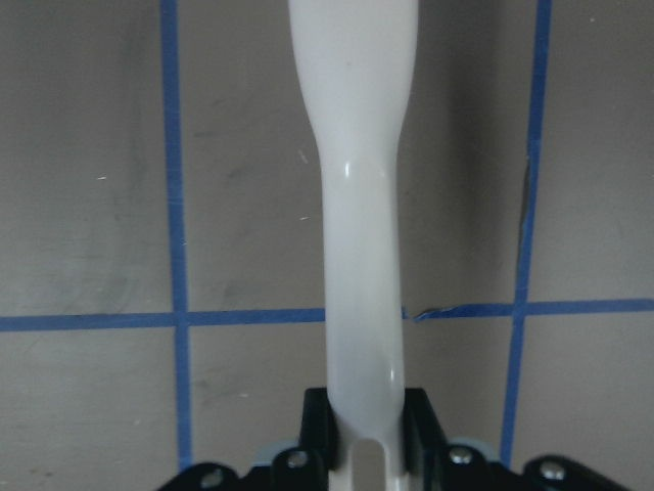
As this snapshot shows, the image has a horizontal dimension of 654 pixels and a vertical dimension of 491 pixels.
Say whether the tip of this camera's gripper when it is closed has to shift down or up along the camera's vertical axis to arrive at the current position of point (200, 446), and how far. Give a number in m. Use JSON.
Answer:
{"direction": "down", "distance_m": 0.083}

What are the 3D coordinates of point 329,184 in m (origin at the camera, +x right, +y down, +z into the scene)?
(0.000, -0.019, 0.146)

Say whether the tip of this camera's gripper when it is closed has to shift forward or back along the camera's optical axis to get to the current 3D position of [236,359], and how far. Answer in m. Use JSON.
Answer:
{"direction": "forward", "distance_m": 0.165}

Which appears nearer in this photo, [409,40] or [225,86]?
[409,40]

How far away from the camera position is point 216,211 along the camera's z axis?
12.03 inches

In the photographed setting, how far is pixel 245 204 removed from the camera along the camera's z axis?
1.006 feet

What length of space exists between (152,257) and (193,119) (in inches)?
3.61

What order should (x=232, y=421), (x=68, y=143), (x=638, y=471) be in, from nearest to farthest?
(x=68, y=143) → (x=232, y=421) → (x=638, y=471)

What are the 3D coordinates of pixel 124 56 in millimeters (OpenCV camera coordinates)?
(-122, -114, 283)

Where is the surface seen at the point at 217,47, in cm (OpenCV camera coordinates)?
(-6.7, -12.1, 28.7)

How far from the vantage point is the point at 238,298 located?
0.32 metres

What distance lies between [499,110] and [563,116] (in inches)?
1.79

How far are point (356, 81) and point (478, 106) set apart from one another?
0.20 m

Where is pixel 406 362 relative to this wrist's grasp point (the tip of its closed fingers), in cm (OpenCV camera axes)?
(4.4, 2.5, 17.9)

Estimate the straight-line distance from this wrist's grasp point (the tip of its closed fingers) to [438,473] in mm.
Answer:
53

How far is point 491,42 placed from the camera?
0.30m

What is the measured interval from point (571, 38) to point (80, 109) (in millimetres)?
313

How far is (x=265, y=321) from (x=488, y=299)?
0.16 metres

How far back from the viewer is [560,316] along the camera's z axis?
34.6 cm

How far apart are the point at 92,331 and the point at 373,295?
0.24 m

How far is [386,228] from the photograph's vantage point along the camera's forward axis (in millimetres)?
143

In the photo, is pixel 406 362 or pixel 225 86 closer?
pixel 225 86

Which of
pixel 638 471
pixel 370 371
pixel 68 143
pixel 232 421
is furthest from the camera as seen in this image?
pixel 638 471

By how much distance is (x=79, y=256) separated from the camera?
0.988 ft

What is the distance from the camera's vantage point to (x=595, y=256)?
0.34 m

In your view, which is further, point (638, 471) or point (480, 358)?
point (638, 471)

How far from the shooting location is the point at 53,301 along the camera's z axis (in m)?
0.30
